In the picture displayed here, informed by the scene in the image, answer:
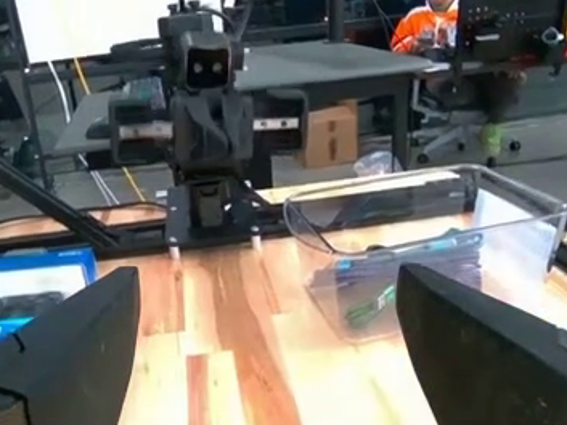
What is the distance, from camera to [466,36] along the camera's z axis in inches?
84.16

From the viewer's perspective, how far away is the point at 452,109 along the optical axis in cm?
284.9

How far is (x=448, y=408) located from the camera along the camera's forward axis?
0.299 ft

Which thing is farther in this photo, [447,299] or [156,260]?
[156,260]

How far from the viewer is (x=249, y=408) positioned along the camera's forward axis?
1.379 ft

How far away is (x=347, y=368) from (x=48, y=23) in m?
2.843

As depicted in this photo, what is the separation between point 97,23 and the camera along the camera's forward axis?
2728 mm

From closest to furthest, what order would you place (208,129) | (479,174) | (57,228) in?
1. (208,129)
2. (479,174)
3. (57,228)

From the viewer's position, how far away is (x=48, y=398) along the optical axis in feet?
0.201

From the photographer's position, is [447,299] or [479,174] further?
[479,174]

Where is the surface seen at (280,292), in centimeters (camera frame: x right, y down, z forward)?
(-0.5, 8.7, 57.1)

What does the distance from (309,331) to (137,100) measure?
0.271m

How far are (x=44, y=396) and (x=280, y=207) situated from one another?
2.236 feet

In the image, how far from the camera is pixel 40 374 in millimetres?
60

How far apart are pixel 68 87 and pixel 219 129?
2.807 metres

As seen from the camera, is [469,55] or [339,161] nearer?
[469,55]

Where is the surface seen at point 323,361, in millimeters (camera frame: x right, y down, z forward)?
(34, 131, 469)

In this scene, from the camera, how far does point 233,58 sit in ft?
1.624

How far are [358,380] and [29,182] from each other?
44.4cm

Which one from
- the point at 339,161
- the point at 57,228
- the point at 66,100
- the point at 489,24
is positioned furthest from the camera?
the point at 339,161

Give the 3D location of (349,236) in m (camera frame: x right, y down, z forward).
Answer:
(0.080, 0.029, 0.666)

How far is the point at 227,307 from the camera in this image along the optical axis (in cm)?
55.2

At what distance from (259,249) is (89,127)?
591 mm
